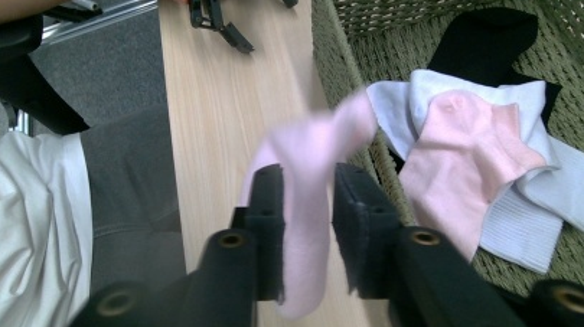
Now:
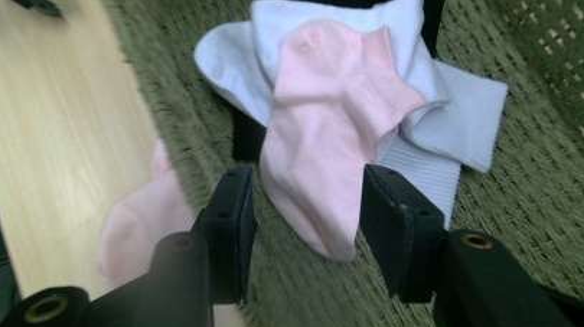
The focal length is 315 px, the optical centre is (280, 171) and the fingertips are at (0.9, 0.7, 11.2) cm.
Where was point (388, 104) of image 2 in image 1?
[514, 160]
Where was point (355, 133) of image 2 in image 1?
[479, 177]
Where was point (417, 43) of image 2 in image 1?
[537, 120]
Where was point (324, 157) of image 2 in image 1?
[451, 191]
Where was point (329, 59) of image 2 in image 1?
[467, 120]
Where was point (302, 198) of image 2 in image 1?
[431, 217]
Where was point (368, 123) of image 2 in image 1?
[495, 171]
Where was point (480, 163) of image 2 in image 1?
[582, 223]
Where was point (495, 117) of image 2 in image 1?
out of view
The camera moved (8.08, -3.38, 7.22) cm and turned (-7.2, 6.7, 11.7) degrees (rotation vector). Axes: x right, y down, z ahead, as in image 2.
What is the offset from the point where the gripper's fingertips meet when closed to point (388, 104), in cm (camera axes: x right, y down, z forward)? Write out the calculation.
Match in image 1: (514, 160)
Lens distortion: small
Without the rotation = (514, 160) rotated by (7.2, -6.7, -11.7) degrees = (455, 81)
Shift in x = 455 − 388 = 67 px
Pixels from centre = 455 − 280 = 175 px
Depth = (focal length × move right − pixels from centre × move ahead) / shift = (315 × 8.08 − 175 × 7.22) / 67 = (2545.2 − 1263.5) / 67 = 1281.7 / 67 = 19.1 cm
Right of the camera = (x − centre x) × depth / focal length = (388 − 280) × 19.1 / 315 = 6.5 cm
Down from the camera = (y − centre y) × depth / focal length = (104 − 171) × 19.1 / 315 = -4.1 cm
Offset = (right, down, depth) − fingertips = (6.5, -4.1, 19.1) − (0.9, 0.7, 11.2) = (5.6, -4.8, 7.9) cm
Between the fingers? no
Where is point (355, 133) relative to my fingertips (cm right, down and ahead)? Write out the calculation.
Match in image 1: (479, 177)
Lens distortion: small
Without the rotation = (479, 177) rotated by (7.2, -6.7, -11.7) degrees = (427, 103)
Shift in x = 427 − 355 = 72 px
Pixels from centre = 427 − 280 = 147 px
Depth = (focal length × move right − pixels from centre × move ahead) / shift = (315 × 8.08 − 147 × 7.22) / 72 = (2545.2 − 1061.34) / 72 = 1483.86 / 72 = 20.6 cm
Right of the camera = (x − centre x) × depth / focal length = (355 − 280) × 20.6 / 315 = 4.9 cm
Down from the camera = (y − centre y) × depth / focal length = (133 − 171) × 20.6 / 315 = -2.5 cm
Offset = (right, down, depth) − fingertips = (4.9, -2.5, 20.6) − (0.9, 0.7, 11.2) = (4.0, -3.2, 9.4) cm
Between the fingers? no
